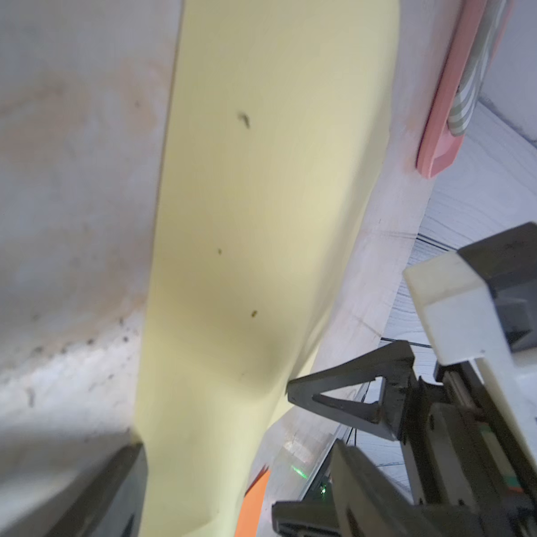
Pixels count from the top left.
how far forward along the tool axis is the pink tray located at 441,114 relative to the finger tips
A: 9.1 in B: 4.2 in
A
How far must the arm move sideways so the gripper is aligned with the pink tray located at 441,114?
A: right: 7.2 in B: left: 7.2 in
A
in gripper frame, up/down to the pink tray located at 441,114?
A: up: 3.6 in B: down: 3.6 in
A
